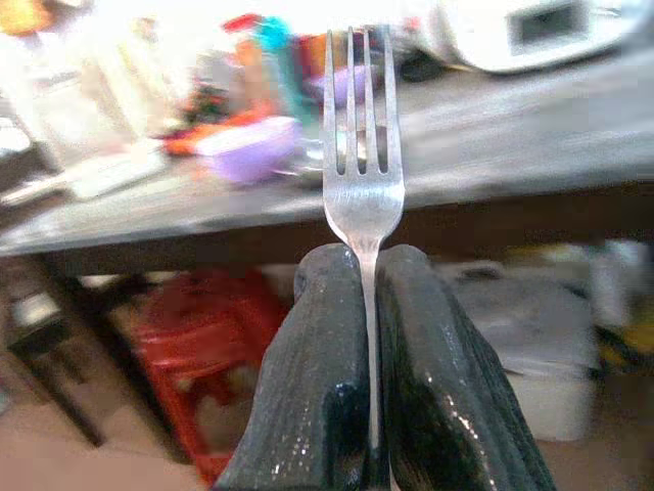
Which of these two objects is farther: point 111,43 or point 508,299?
point 111,43

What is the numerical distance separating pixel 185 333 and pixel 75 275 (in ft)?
0.764

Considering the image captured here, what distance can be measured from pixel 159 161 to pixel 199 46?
0.408 m

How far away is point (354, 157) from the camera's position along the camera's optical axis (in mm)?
121

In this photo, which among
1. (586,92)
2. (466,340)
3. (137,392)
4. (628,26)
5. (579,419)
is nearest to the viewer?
(466,340)

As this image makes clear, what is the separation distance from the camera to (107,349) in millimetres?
911

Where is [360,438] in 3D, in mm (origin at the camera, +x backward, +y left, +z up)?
(-64, -5, -31)

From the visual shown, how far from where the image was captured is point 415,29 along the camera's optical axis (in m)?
0.901

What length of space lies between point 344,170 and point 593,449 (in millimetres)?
1017

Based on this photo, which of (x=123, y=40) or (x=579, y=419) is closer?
(x=579, y=419)

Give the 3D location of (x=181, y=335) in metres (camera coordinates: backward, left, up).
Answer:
(-0.831, 0.293, -0.191)

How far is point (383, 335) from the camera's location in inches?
2.99

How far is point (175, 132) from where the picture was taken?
1089 millimetres

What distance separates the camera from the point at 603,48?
0.625 metres

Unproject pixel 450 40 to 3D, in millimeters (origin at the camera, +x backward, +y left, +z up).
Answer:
(-901, -267, 433)

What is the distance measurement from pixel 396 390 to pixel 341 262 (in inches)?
1.21

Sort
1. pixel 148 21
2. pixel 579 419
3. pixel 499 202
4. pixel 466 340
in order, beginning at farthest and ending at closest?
1. pixel 148 21
2. pixel 579 419
3. pixel 499 202
4. pixel 466 340

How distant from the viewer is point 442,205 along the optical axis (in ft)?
1.302

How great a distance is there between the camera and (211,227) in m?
0.515

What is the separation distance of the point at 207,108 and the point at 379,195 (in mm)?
1035

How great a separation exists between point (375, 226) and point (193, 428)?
0.960m

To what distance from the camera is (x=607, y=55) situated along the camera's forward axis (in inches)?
24.71

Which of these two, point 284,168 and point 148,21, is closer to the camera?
point 284,168
